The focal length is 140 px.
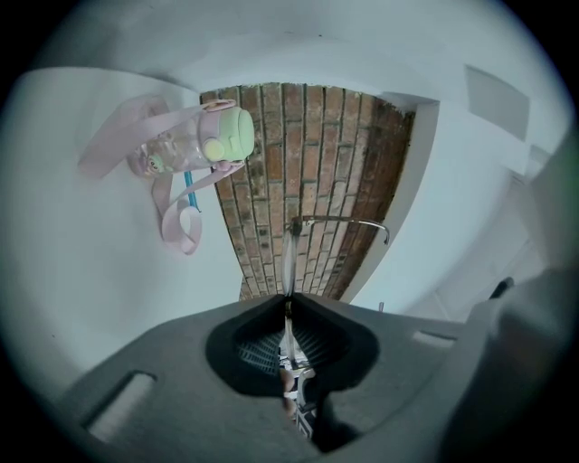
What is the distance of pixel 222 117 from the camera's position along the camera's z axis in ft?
0.371

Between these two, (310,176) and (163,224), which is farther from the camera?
(310,176)

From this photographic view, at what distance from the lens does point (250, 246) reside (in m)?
0.612

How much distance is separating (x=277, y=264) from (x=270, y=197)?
1.267ft

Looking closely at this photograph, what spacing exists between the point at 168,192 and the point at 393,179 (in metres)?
0.717

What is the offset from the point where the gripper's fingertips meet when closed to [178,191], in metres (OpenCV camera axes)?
(-0.256, -0.139, 0.139)

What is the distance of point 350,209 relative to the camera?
0.549 meters

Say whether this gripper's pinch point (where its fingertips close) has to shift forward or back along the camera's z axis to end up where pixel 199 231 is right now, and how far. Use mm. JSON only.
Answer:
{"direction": "forward", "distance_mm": 172}

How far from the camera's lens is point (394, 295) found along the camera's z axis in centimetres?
87.2

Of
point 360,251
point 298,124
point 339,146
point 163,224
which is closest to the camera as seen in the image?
point 163,224

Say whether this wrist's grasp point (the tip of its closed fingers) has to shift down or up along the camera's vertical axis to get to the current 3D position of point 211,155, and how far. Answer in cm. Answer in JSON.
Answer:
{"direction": "up", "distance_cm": 13.5}

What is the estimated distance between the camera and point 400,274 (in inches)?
26.01

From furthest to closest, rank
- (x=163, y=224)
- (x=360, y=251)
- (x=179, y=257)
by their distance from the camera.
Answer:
(x=360, y=251) → (x=179, y=257) → (x=163, y=224)

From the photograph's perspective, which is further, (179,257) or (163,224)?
(179,257)

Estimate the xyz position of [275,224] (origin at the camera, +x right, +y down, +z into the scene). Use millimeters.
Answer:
(-60, -21, 554)

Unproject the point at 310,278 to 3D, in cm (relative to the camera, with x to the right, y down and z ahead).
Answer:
(13.3, 31.5, 85.5)

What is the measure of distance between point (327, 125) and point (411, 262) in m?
0.781

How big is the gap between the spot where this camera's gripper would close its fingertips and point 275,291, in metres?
0.894

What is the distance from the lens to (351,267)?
32.81 inches

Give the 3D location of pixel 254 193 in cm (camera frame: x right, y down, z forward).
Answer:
(-12.4, -12.8, 46.0)

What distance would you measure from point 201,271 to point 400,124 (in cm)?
82.5

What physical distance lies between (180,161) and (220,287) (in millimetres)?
440

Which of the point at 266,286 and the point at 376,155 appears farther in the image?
the point at 266,286

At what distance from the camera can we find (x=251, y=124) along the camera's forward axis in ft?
0.476

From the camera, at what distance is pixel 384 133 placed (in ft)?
1.199

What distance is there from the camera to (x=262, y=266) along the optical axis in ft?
2.346

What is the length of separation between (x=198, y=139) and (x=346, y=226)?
0.617 m
